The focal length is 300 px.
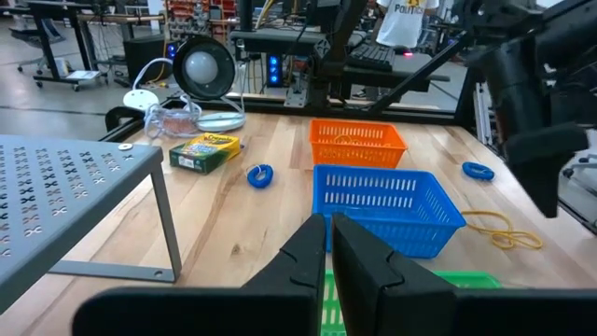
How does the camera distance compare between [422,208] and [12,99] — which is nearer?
[422,208]

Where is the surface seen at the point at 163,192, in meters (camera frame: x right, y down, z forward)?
(-0.108, 0.017, 0.237)

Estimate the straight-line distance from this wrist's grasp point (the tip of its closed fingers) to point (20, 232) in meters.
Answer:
0.144

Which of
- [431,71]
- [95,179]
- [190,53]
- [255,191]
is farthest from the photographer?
[431,71]

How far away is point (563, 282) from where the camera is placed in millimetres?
310

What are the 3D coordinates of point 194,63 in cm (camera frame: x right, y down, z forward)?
(-18.9, -19.0, 53.2)

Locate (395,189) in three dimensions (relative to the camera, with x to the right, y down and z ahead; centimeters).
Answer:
(12.2, 2.4, 39.4)

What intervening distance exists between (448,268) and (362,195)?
13.1 centimetres

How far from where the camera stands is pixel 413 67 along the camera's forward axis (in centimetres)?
109.8

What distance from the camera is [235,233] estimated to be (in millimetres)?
351

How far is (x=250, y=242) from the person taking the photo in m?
0.339

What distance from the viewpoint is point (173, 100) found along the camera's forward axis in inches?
28.60

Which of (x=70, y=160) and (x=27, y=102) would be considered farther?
(x=27, y=102)

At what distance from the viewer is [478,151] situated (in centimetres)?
60.9

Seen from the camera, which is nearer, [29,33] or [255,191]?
[255,191]

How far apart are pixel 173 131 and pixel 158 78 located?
4.275 meters

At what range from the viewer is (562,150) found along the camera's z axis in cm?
27.2

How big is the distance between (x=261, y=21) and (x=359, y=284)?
52.18 inches

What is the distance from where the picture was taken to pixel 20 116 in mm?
2924

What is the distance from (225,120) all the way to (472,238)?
496 millimetres

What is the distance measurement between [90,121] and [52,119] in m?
0.354

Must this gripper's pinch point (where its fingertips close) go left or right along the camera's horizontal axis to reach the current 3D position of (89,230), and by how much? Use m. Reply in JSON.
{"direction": "left", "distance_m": 0.122}

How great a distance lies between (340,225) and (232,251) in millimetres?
255

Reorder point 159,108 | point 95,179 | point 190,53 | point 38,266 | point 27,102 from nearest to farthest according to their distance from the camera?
point 38,266, point 95,179, point 190,53, point 159,108, point 27,102

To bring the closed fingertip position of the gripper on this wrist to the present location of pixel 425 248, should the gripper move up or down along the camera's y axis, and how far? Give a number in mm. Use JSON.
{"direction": "down", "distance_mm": 62}

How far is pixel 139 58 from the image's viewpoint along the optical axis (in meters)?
3.502

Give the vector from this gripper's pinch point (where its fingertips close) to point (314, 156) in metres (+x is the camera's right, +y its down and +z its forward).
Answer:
(0.011, -0.042, 0.360)
